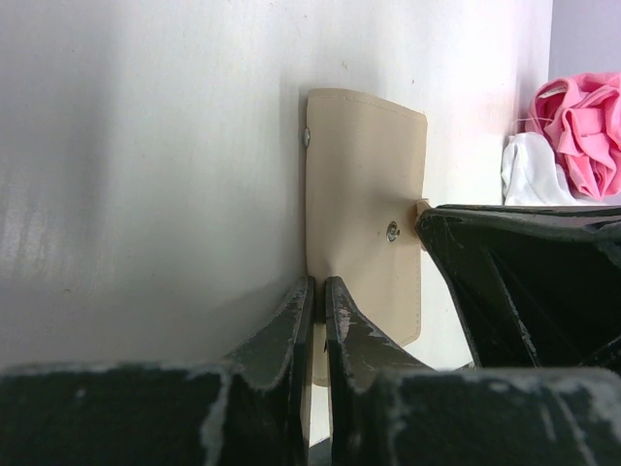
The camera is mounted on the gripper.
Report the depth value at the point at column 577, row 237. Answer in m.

0.099

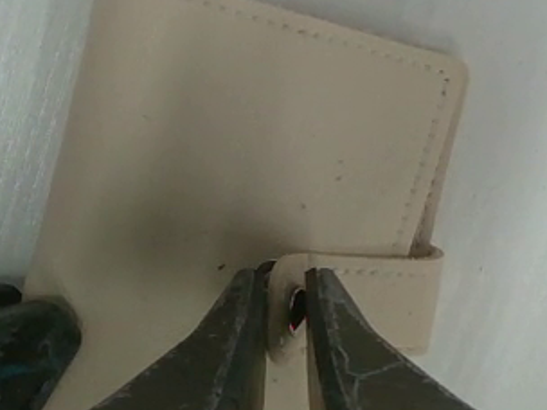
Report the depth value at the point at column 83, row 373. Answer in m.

0.158

